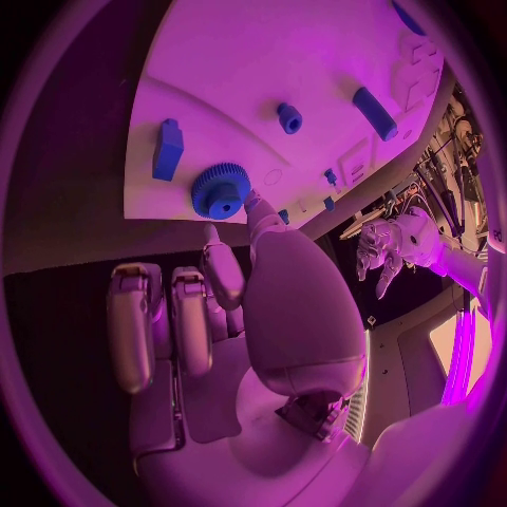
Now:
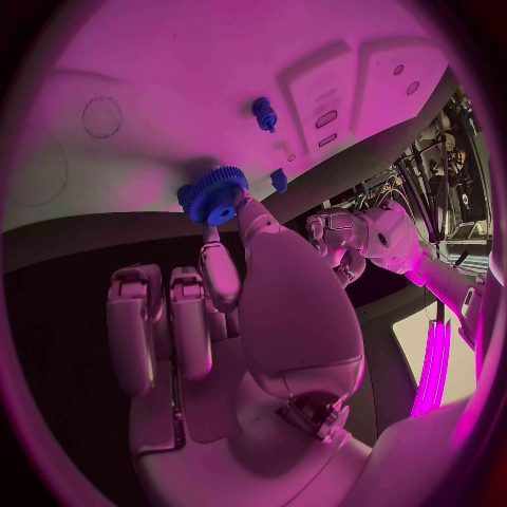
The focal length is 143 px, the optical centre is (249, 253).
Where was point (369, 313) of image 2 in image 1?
[407, 322]
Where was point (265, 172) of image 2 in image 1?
[322, 198]
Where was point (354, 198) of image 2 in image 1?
[384, 205]
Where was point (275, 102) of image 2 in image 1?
[334, 166]
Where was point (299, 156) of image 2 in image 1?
[342, 186]
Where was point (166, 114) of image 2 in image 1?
[295, 176]
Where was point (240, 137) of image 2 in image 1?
[316, 183]
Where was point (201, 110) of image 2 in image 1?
[307, 174]
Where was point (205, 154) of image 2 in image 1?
[300, 192]
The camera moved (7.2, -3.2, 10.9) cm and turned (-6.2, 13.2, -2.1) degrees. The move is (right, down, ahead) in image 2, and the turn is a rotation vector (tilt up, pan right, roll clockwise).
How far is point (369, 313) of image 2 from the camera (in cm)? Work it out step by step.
Match in image 1: (407, 322)
Lens distortion: too large to triangulate
Estimated depth ≈ 207.1 cm
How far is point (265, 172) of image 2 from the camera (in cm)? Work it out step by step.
Match in image 1: (322, 198)
Lens distortion: too large to triangulate
Estimated depth ≈ 17.5 cm
